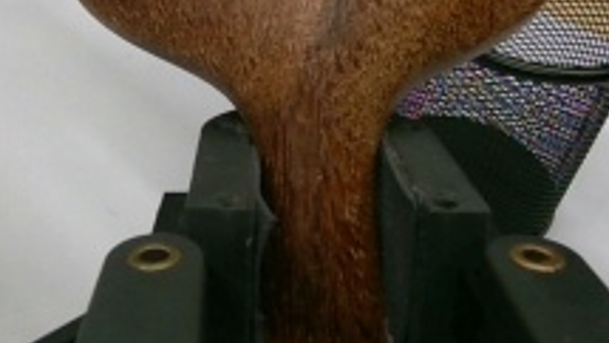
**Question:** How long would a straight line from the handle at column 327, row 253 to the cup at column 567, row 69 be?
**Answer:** Around 139 millimetres, point to point.

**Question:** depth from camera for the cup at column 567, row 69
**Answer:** The camera is 191 millimetres from the cup at column 567, row 69.

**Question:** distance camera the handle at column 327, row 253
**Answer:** Around 82 millimetres.

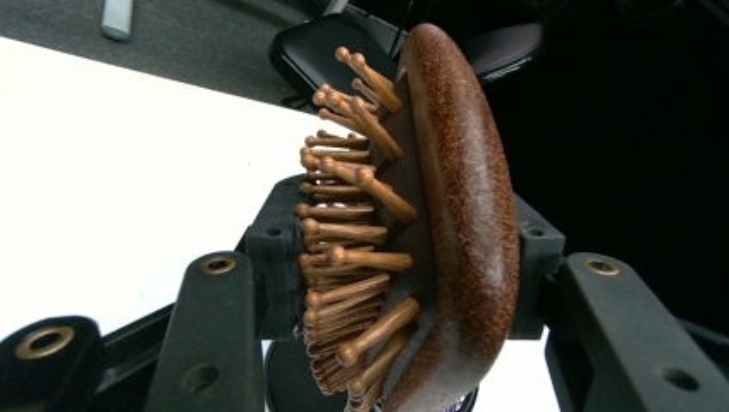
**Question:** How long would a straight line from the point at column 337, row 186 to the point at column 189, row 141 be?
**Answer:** Around 249 millimetres, point to point.

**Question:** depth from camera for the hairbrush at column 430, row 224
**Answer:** The camera is 72 millimetres from the hairbrush at column 430, row 224.

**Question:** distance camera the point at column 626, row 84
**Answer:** Around 1024 millimetres.

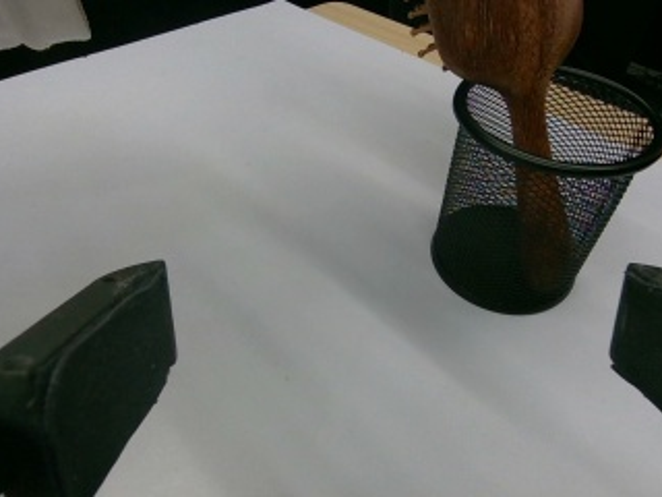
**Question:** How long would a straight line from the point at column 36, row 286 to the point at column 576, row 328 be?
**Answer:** Around 293 millimetres, point to point.

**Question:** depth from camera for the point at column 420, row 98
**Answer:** The camera is 391 millimetres from the point at column 420, row 98.

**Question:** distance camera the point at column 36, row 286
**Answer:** Around 255 millimetres.

